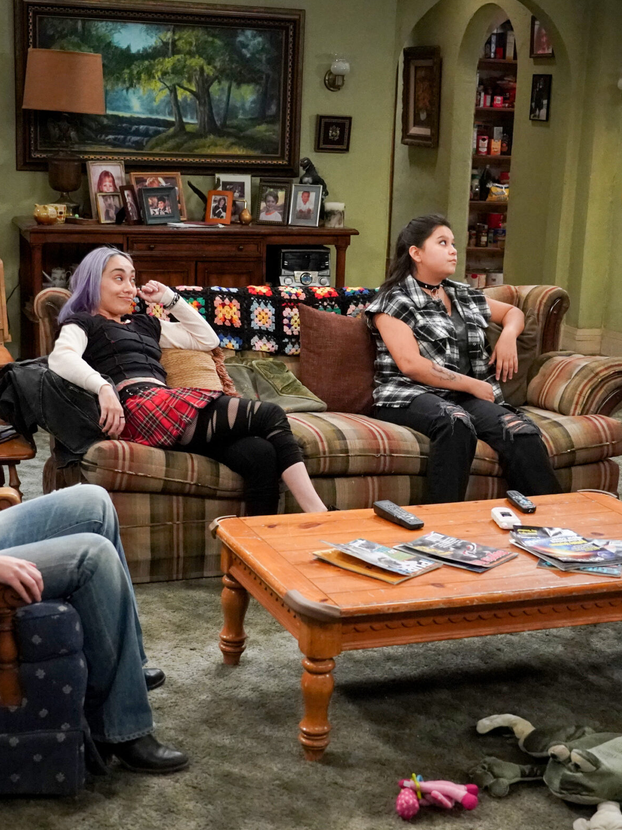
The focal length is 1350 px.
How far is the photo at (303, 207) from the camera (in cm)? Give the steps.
Edge pixels: (308, 184), (303, 226)
Physical size ~ 22.1 cm
Apparent size = sqrt((308 - 303)**2 + (226 - 184)**2) = 42 px
Distance from the camera = focal length * physical size / apparent size = 1350 * 22.1 / 42 = 710.4 cm
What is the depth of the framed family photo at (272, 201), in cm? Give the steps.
Edge pixels: (275, 178), (275, 223)
Physical size ~ 23.7 cm
Apparent size = 223 - 178 = 45 px
Distance from the camera = focal length * physical size / apparent size = 1350 * 23.7 / 45 = 711.0 cm
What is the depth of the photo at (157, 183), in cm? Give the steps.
Edge pixels: (130, 183), (182, 183)
Physical size ~ 27.7 cm
Apparent size = 182 - 130 = 52 px
Distance from the camera = focal length * physical size / apparent size = 1350 * 27.7 / 52 = 719.1 cm
